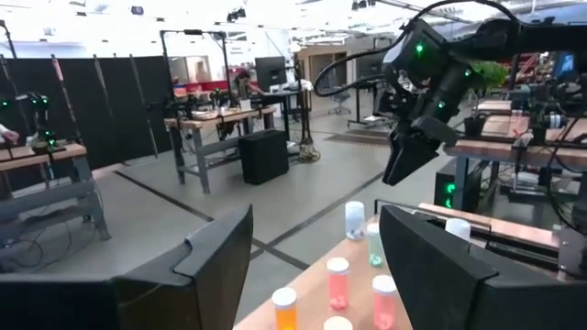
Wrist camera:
Query: how far forward along the approach axis is the translucent pink bottle at (337, 265) relative to the finger tips
[centimeters] Format: JSON
Result: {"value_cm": 20.4}
Query: 30 centimeters forward along the gripper axis — would that still leave it short of the white cap at (284, 297)? Format: JSON
Result: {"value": false}
Query: Side of the translucent pink bottle at (337, 265) with respect to the end effector: left or right? Format: JSON
Result: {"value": "right"}
Query: Which way is the white cap at (284, 297), left or right of the gripper jaws? Format: JSON
Result: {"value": "left"}
